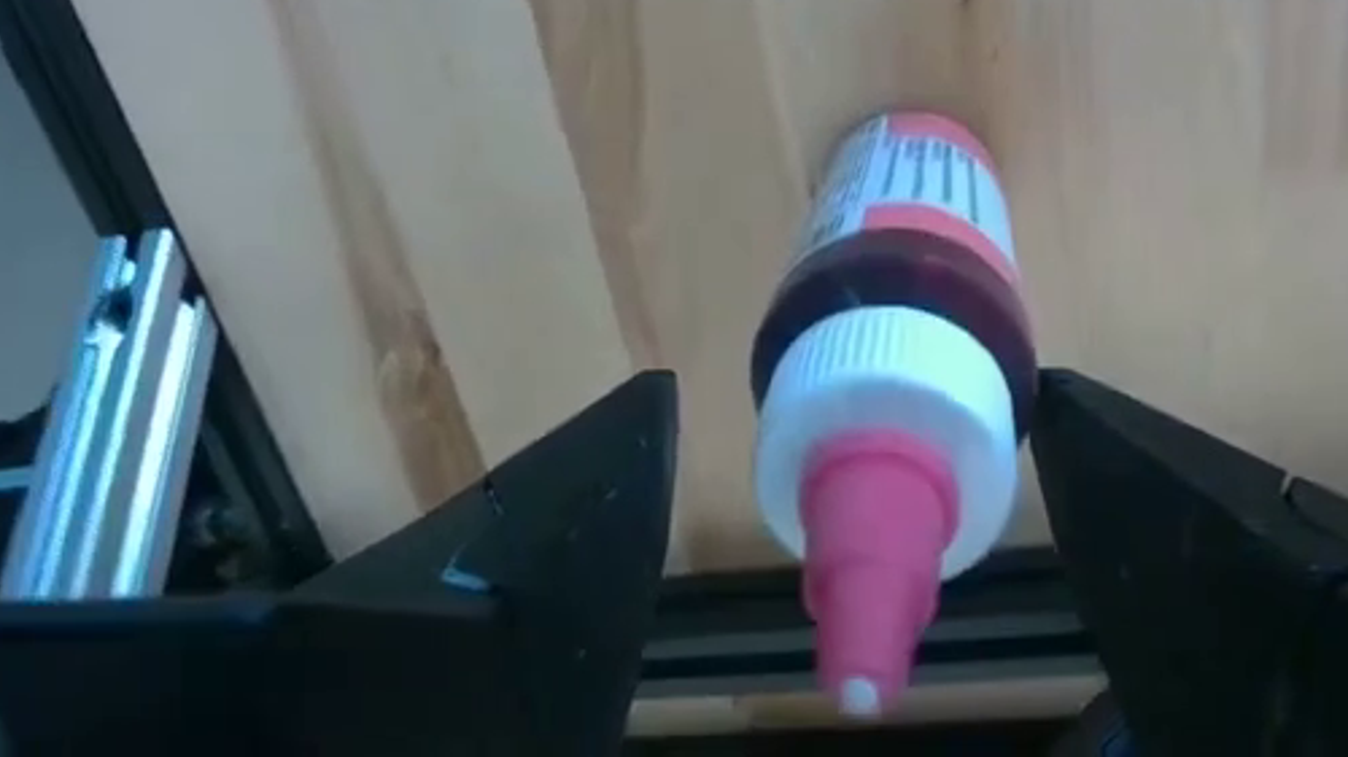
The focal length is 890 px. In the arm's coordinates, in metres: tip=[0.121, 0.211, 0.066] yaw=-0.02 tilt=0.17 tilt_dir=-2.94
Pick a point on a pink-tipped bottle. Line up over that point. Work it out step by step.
Pink-tipped bottle: pixel (882, 365)
Spot straight below the gripper: (877, 419)
Gap right in the picture ≈ 0.002 m
Gap up in the picture ≈ 0.018 m
Picture right, in the arm's axes = (cos(yaw), sin(yaw)) = (cos(-0.02), sin(-0.02)) = (1.000, -0.020)
Picture up, in the arm's axes = (-sin(yaw), cos(yaw)) = (0.020, 1.000)
Move = gap right * picture right + gap up * picture up = 0.002 * (1.000, -0.020) + 0.018 * (0.020, 1.000) = (0.002, 0.018) m
New position = tip + move = (0.121, 0.211) + (0.002, 0.018) = (0.123, 0.229) m
Length of the move = sqrt(0.002^2 + 0.018^2) = 0.018 m
Lined up already (within 0.02 m)? 0.018 < 0.02, so yes
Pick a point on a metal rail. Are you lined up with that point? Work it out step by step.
Metal rail: pixel (95, 435)
Spot straight below the gripper: (877, 419)
Gap right in the picture ≈ -0.161 m
Gap up in the picture ≈ -0.042 m
Picture right, in the arm's axes = (cos(yaw), sin(yaw)) = (cos(-0.02), sin(-0.02)) = (1.000, -0.020)
Picture up, in the arm's axes = (-sin(yaw), cos(yaw)) = (0.020, 1.000)
Move = gap right * picture right + gap up * picture up = -0.161 * (1.000, -0.020) + (-0.042) * (0.020, 1.000) = (-0.162, -0.039) m
New position = tip + move = (0.121, 0.211) + (-0.162, -0.039) = (-0.041, 0.172) m
Length of the move = sqrt((-0.162)^2 + (-0.039)^2) = 0.167 m
Lined up (within 0.02 m)? 0.167 >= 0.02, so no
